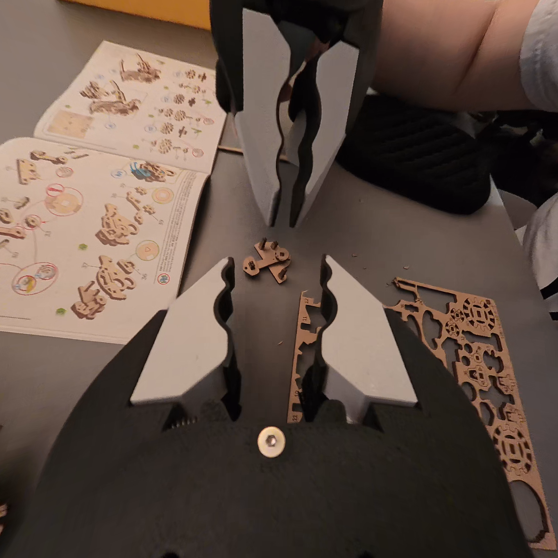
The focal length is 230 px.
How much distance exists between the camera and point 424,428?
56mm

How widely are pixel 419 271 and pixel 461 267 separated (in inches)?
1.90

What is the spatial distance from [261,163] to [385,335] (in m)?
0.115

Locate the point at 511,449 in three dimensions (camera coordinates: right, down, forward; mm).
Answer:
(164, 120, 165)

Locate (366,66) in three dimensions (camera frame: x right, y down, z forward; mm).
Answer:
(52, -125, 138)

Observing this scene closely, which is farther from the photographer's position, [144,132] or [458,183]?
[458,183]

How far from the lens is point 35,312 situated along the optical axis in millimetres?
143

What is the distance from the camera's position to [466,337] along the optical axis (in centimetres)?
19.5

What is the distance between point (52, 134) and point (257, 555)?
290 millimetres

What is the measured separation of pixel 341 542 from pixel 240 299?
14.3cm

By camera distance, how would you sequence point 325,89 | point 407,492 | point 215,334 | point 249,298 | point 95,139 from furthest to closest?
point 95,139 → point 249,298 → point 325,89 → point 215,334 → point 407,492

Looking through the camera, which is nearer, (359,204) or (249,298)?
(249,298)

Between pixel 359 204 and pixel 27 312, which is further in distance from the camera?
pixel 359 204

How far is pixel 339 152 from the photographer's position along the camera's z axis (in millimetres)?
243

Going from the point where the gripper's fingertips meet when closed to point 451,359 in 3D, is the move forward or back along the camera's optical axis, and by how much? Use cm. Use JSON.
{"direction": "forward", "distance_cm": 3.2}

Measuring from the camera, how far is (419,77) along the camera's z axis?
27.0cm

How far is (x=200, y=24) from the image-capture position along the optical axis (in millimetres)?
289

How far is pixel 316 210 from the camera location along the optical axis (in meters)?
0.219

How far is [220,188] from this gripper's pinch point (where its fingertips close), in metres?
0.099

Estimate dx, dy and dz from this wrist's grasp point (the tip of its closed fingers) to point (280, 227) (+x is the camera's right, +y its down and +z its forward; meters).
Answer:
(0.001, -0.030, 0.051)

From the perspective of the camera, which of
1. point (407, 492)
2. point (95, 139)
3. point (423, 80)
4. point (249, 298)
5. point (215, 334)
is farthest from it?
point (423, 80)

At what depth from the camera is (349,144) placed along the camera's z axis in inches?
9.30

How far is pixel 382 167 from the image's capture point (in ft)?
0.769

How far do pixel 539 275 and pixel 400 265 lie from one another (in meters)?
0.169

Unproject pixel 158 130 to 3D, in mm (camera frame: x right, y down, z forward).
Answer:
(-111, -136, 215)

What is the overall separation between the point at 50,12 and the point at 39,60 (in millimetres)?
85

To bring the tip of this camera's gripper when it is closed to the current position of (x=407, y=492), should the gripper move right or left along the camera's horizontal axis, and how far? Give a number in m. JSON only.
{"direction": "right", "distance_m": 0.024}
